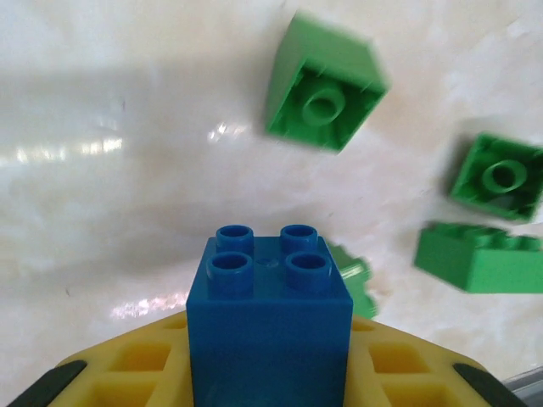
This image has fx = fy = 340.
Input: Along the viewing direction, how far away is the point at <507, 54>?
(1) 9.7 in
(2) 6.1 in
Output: (2) 6.1 in
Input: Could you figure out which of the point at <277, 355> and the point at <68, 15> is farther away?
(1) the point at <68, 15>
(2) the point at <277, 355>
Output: (1) the point at <68, 15>
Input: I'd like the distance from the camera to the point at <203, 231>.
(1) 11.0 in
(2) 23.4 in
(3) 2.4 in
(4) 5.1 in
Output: (4) 5.1 in
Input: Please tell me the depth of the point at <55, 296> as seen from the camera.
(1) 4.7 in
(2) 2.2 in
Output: (1) 4.7 in
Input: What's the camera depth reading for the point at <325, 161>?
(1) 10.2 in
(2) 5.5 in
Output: (2) 5.5 in
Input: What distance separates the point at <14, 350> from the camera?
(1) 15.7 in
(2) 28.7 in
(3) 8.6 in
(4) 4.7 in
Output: (4) 4.7 in
